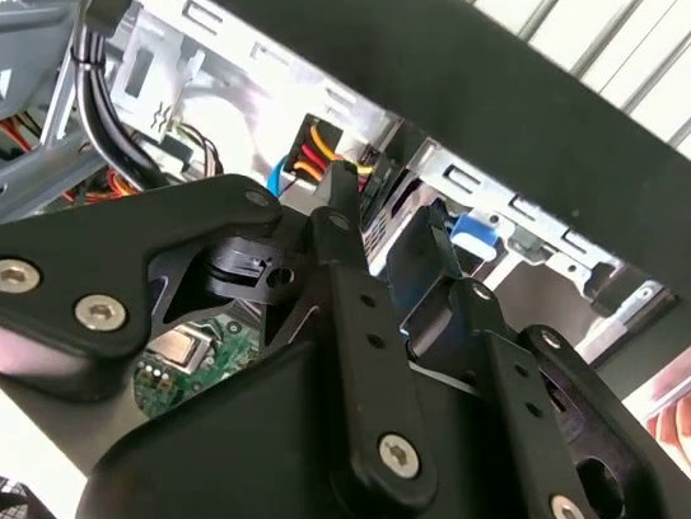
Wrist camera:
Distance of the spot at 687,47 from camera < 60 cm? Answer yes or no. yes
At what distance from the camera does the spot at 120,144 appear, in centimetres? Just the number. 22.0
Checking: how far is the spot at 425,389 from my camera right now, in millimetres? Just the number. 88
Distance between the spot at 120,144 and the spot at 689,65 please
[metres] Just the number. 0.322
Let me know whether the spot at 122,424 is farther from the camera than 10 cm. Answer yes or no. no
